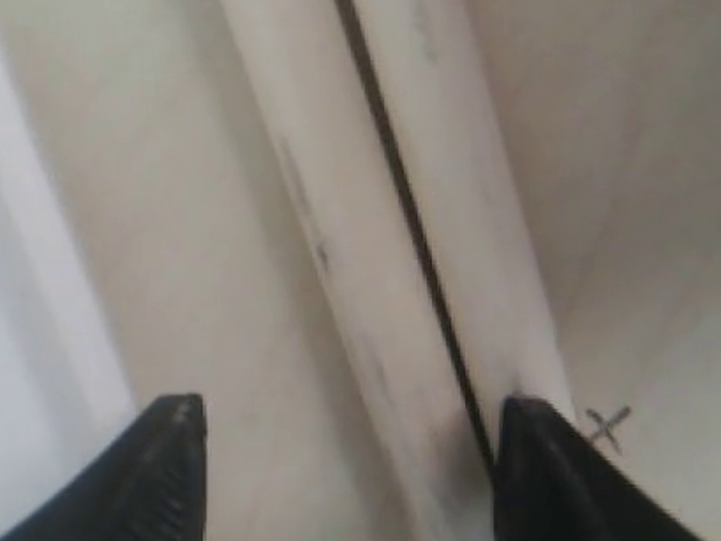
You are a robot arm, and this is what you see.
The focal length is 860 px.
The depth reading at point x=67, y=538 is 8 centimeters.
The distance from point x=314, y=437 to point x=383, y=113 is 5 centimeters.
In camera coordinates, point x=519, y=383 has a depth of 13 centimeters.
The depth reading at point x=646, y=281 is 13 centimeters.
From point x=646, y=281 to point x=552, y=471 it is 4 centimeters.
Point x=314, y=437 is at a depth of 14 centimeters.
